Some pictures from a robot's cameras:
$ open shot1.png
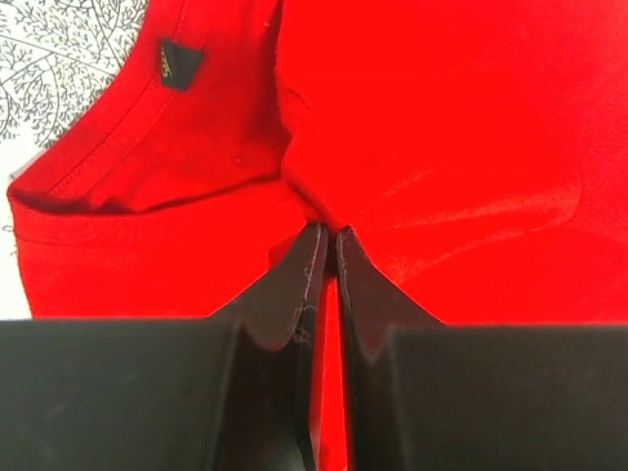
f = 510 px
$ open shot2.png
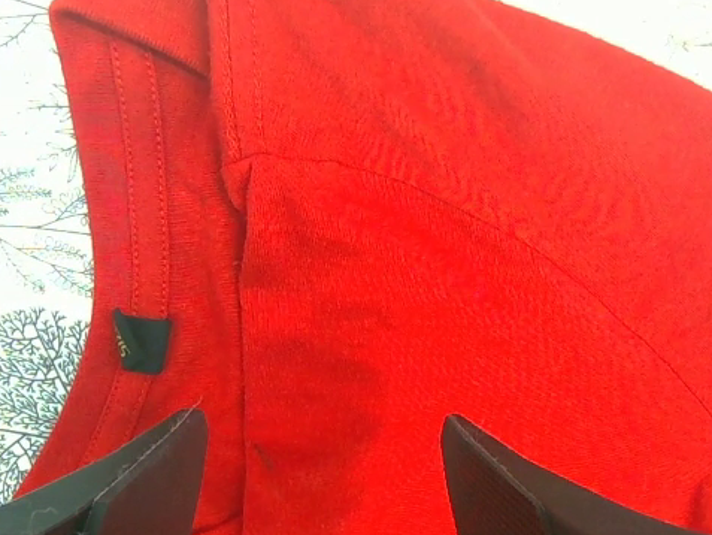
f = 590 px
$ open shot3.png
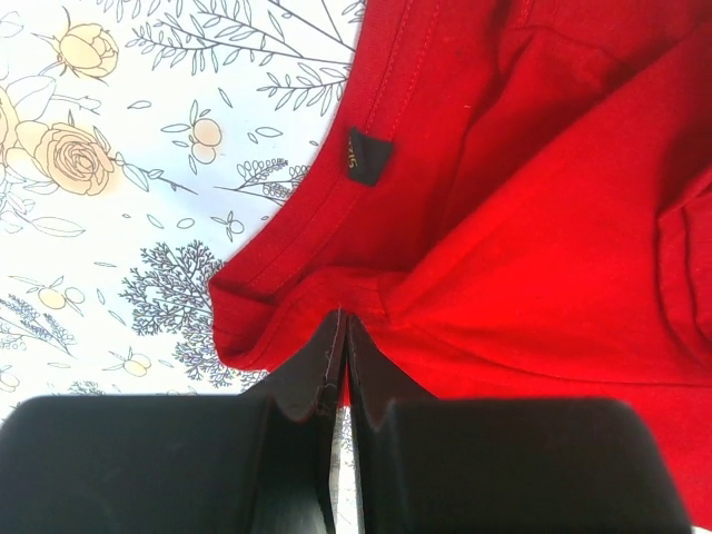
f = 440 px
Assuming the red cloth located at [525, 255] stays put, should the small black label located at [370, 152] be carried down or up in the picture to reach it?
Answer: down
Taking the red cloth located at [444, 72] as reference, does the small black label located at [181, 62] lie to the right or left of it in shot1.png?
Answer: left
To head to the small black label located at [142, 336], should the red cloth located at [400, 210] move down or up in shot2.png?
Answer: down
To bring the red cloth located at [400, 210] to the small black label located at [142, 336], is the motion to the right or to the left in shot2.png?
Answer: left
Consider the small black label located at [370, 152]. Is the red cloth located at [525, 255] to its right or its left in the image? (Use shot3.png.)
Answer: right
